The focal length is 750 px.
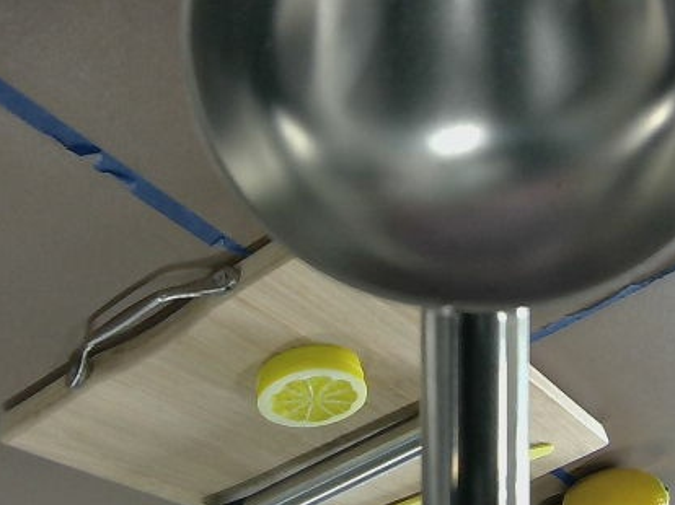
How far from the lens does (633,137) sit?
0.09 metres

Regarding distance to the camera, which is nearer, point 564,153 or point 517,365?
point 564,153

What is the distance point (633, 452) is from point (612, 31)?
59.4 centimetres

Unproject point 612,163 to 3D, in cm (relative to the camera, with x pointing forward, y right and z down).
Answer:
(8.6, 3.2, -1.0)

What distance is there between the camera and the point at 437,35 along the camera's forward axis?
0.08 m

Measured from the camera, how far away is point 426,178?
86 mm

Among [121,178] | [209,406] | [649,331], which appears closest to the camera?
[121,178]

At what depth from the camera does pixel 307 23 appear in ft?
0.28

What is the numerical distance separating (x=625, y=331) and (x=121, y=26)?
349 millimetres

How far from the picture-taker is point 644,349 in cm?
48.8

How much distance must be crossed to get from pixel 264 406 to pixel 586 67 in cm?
35.5

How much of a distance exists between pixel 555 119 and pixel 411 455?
40.8cm

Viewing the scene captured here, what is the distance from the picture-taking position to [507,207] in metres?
0.09

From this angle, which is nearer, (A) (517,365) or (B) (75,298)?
(A) (517,365)

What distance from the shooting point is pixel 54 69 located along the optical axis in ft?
0.93

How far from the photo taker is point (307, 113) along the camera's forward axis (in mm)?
90

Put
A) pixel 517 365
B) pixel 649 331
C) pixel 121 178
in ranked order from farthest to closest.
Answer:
pixel 649 331 → pixel 121 178 → pixel 517 365

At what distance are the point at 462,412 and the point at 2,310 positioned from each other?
1.077ft

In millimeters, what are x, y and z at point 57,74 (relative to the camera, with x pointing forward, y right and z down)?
(285, -103, -66)

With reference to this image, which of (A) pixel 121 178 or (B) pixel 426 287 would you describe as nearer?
(B) pixel 426 287

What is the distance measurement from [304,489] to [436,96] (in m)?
0.44

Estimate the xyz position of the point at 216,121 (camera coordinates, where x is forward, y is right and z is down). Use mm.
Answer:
(104, -16, -18)

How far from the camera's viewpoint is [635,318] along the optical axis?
1.500 feet
